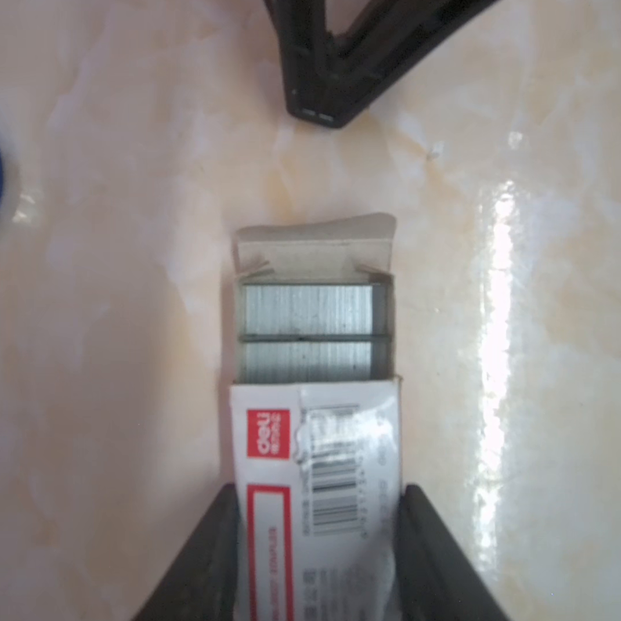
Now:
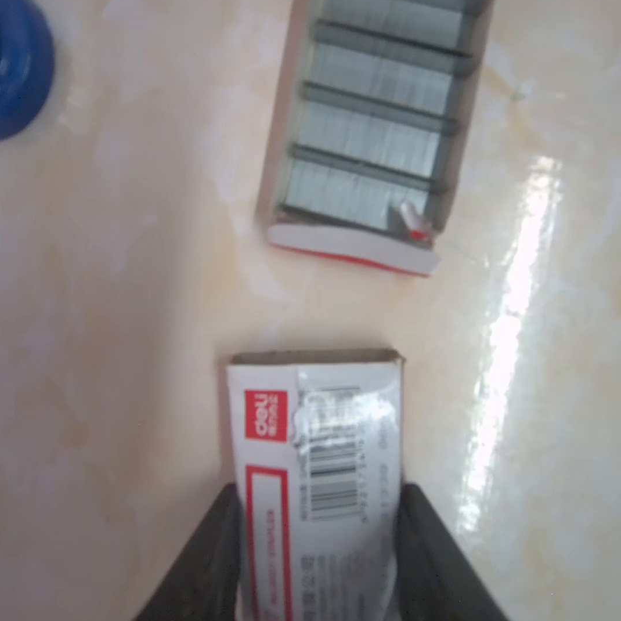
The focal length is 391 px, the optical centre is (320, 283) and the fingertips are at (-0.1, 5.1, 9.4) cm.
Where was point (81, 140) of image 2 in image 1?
[34, 241]
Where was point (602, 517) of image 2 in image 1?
[574, 535]
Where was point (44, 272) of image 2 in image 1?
[6, 371]
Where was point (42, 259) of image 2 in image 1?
[3, 359]
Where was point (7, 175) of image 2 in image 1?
out of view
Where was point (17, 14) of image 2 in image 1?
out of view
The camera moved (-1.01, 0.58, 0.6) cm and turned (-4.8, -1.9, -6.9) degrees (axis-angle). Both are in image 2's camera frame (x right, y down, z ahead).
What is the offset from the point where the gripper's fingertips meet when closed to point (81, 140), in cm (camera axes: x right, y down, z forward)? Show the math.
Same point in image 1: (34, 241)
Lens distortion: small, but non-square pixels can throw off triangulation
Estimated depth ≈ 9.6 cm
Right of the camera ≈ -5.9 cm
Down from the camera ≈ -3.3 cm
From the fingertips = (right, down, depth) − fingertips = (-5.9, -3.3, 9.6) − (-0.1, 5.1, 9.4) = (-5.8, -8.4, 0.2) cm
Between the fingers? no
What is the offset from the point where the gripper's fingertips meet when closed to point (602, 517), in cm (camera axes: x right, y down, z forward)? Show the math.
Same point in image 1: (574, 535)
Lens distortion: small
Corrected for the turn = (574, 535) rotated by (4.8, 1.9, 6.9) degrees = (549, 523)
Disparity in x = 549 − 602 = -53 px
Pixels from centre = 549 − 320 = 229 px
Depth = (focal length × move right − pixels from centre × move ahead) ÷ disparity = (391 × (-1.01) − 229 × 0.6) ÷ (-53) = (-394.91 − 137.4) ÷ (-53) = -532.31 ÷ (-53) = 10.0 cm
Right of the camera ≈ 7.3 cm
Down from the camera ≈ 5.6 cm
From the fingertips = (right, down, depth) − fingertips = (7.3, 5.6, 10.0) − (-0.1, 5.1, 9.4) = (7.4, 0.5, 0.6) cm
Between the fingers? no
